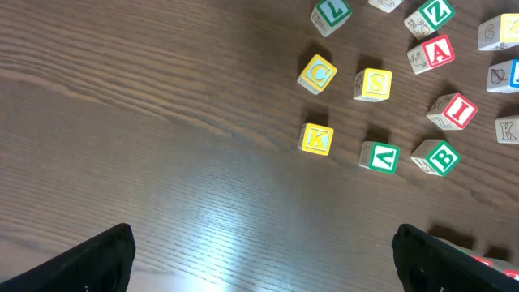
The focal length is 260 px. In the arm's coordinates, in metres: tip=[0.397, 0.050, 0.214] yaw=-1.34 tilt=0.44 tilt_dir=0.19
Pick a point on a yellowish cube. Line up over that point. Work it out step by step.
Yellowish cube: pixel (316, 137)
Where the gripper would land: (256, 170)
Offset right in the image ≈ 0.064 m
Offset up in the image ≈ 0.040 m
Image right, in the arm's axes = (cos(yaw), sin(yaw)) = (cos(-1.34), sin(-1.34)) = (0.229, -0.973)
Image up, in the arm's axes = (-sin(yaw), cos(yaw)) = (0.973, 0.229)
Move = offset right × image right + offset up × image up = 0.064 × (0.229, -0.973) + 0.040 × (0.973, 0.229) = (0.054, -0.053) m
Target = tip + move = (0.397, 0.050) + (0.054, -0.053) = (0.451, -0.003) m
Length of the move = √(0.054² + (-0.053)²) = 0.076 m
Lined up to begin with (within 0.02 m)? 0.076 ≥ 0.02, so no
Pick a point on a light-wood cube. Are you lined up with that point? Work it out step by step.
Light-wood cube: pixel (371, 88)
Where the gripper would land: (256, 170)
Offset right in the image ≈ 0.123 m
Offset up in the image ≈ 0.094 m
Image right, in the arm's axes = (cos(yaw), sin(yaw)) = (cos(-1.34), sin(-1.34)) = (0.229, -0.973)
Image up, in the arm's axes = (-sin(yaw), cos(yaw)) = (0.973, 0.229)
Move = offset right × image right + offset up × image up = 0.123 × (0.229, -0.973) + 0.094 × (0.973, 0.229) = (0.120, -0.098) m
Target = tip + move = (0.397, 0.050) + (0.120, -0.098) = (0.517, -0.048) m
Length of the move = √(0.120² + (-0.098)²) = 0.155 m
Lined up (within 0.02 m)? 0.155 ≥ 0.02, so no
